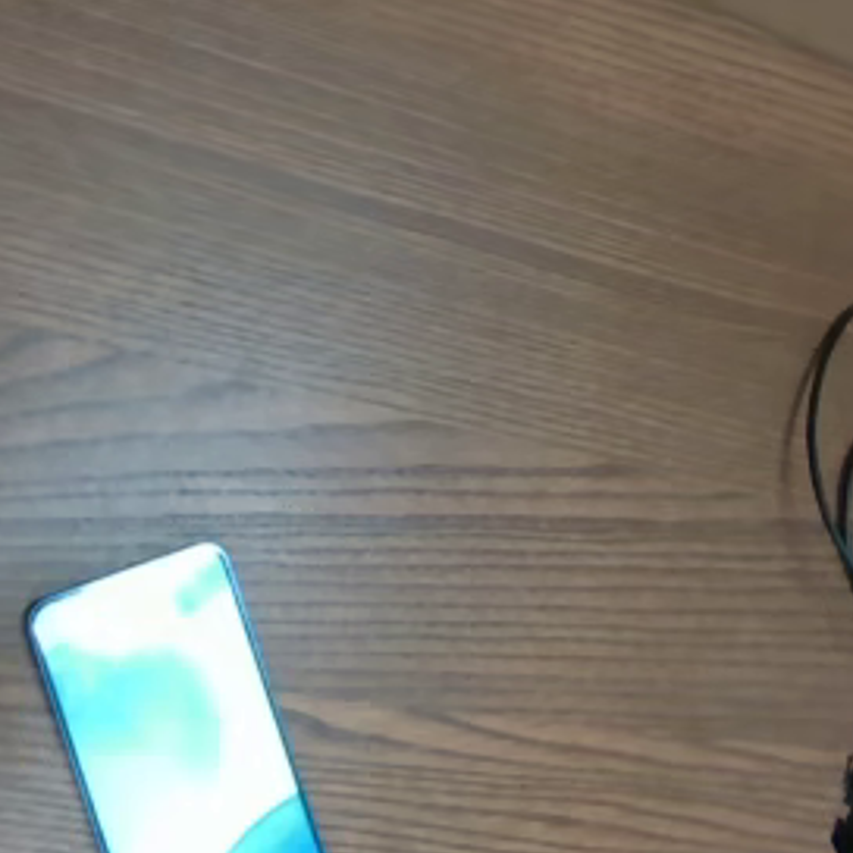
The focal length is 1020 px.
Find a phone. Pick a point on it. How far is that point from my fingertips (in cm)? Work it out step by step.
Where the fingertips would meet: at (362, 792), depth ~ 9.5 cm
Phone: at (142, 638), depth ~ 37.1 cm
Forward = object depth - fingertip depth = 37.1 - 9.5 = 27.6 cm
Right of the fingertips ~ -8.3 cm
Down from the fingertips ~ 4.1 cm
Straight-line distance = sqrt(forward**2 + right**2 + down**2) = sqrt(27.6**2 + (-8.3)**2 + 4.1**2) = 29.1 cm
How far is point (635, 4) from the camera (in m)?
0.520
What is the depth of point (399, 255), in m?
0.446
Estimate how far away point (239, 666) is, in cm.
38.4
